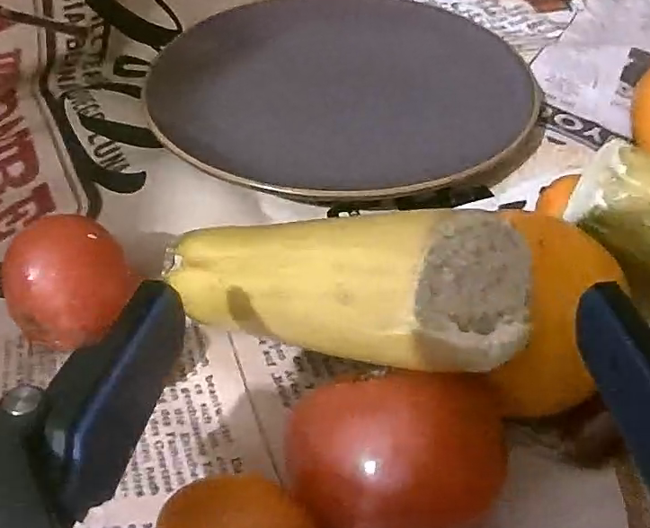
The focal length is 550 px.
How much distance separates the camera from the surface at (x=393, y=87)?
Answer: 0.270 m from the camera.
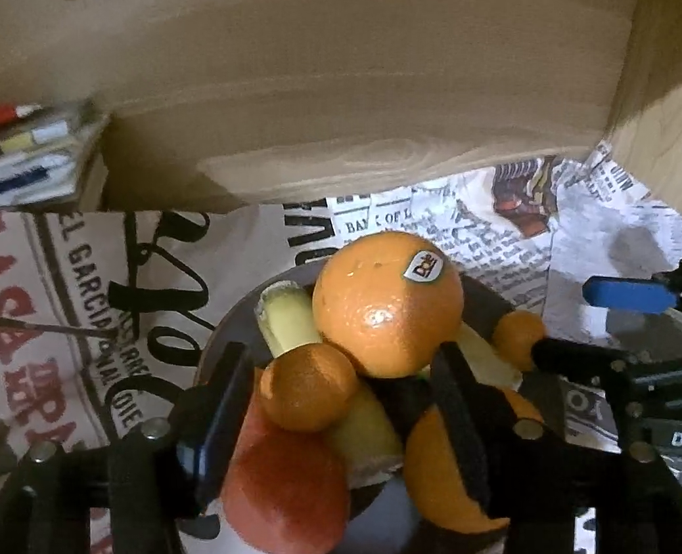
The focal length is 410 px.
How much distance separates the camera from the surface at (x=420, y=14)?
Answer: 0.246 m from the camera.
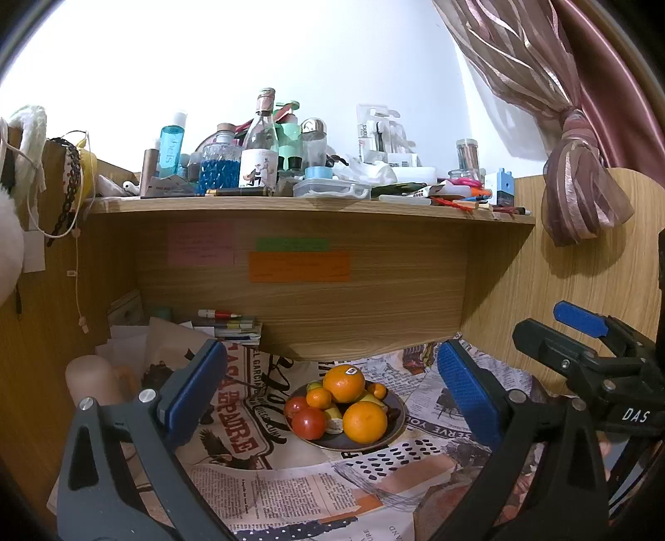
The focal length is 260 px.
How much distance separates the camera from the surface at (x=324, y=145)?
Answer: 0.388 m from the camera.
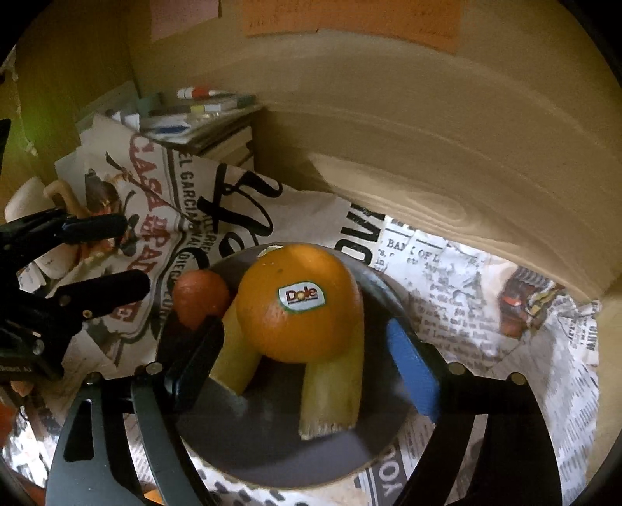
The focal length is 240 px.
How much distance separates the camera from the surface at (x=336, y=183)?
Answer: 0.258 m from the camera.
